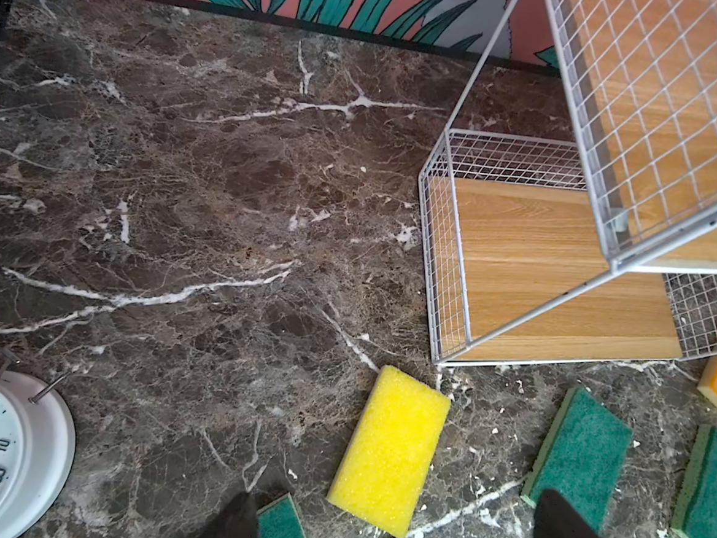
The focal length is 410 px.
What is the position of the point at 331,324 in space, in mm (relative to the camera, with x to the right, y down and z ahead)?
(-25, 49, 398)

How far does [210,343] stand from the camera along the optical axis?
37.4 centimetres

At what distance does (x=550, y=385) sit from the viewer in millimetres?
415

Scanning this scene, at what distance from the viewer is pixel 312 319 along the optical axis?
0.397 m

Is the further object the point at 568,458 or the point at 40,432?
the point at 568,458

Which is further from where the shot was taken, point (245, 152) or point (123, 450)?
point (245, 152)

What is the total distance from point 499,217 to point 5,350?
1.478 ft

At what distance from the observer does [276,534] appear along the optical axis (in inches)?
12.48

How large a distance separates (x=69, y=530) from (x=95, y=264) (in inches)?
7.62

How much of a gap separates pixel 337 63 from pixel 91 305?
0.352m

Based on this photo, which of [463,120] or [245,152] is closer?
[245,152]

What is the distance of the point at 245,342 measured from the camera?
1.244ft

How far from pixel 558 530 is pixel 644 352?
452 mm

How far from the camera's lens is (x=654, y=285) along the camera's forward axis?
463mm

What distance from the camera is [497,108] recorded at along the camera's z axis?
20.82 inches

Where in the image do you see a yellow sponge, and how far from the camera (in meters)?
(390, 451), 0.349 meters

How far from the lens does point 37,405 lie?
31.2cm

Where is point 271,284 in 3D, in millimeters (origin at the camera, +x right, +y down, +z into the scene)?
(-81, 14, 401)
